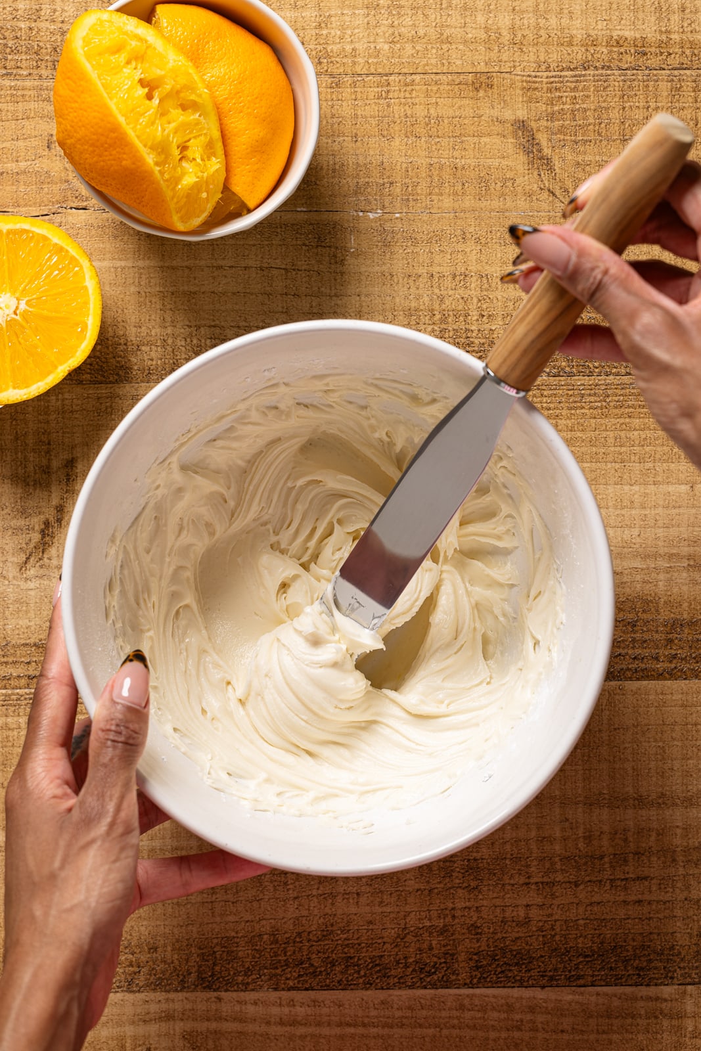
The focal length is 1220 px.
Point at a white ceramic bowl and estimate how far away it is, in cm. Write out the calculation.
Location: (554, 506)
Endpoints: (175, 376), (512, 812)
Apparent size = √((512 − 175)² + (812 − 376)²) = 551 px
Actual size ≈ 21.3 cm
Depth = focal length × actual size / apparent size = 1220 × 21.3 / 551 = 47.2 cm
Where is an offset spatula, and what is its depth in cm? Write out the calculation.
Location: (496, 387)
Endpoints: (349, 614), (677, 122)
Apparent size = √((677 − 349)² + (614 − 122)²) = 591 px
Actual size ≈ 21.7 cm
Depth = focal length × actual size / apparent size = 1220 × 21.7 / 591 = 44.8 cm
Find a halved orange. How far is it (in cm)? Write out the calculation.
Location: (138, 120)
Endpoints: (79, 17), (199, 223)
Apparent size = √((199 − 79)² + (223 − 17)²) = 238 px
Actual size ≈ 9.6 cm
Depth = focal length × actual size / apparent size = 1220 × 9.6 / 238 = 49.2 cm
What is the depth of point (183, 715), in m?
0.513
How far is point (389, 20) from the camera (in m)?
0.547
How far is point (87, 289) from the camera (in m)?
0.529
